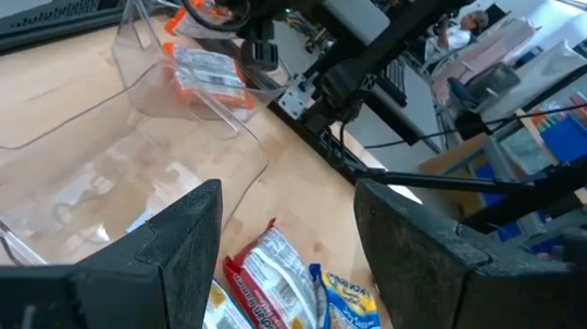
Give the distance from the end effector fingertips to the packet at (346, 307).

about 14.7 inches

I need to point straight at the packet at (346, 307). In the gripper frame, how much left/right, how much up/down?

right by 3.7 inches and down by 11.0 inches

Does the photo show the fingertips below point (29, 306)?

no

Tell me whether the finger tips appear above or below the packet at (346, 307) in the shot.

above

